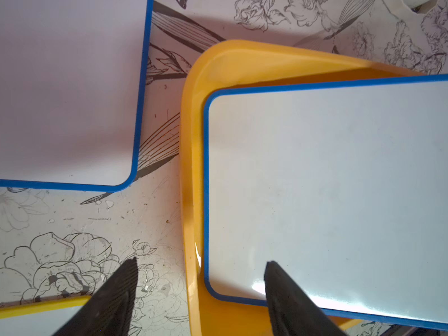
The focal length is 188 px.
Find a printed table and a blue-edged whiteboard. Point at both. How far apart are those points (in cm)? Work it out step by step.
Printed table: pixel (116, 227), depth ≈ 18.2 cm
Blue-edged whiteboard: pixel (349, 189), depth ≈ 17.7 cm
Difference across the image ≈ 22.3 cm
Depth difference = 18.2 - 17.7 = 0.5 cm
Straight-line distance = √(difference across the image² + depth difference²) = √(22.3² + 0.5²) = 22.3 cm
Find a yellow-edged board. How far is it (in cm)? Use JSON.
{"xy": [15, 319], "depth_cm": 15.7}
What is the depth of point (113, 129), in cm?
17.8
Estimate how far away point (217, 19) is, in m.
0.21
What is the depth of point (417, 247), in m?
0.17
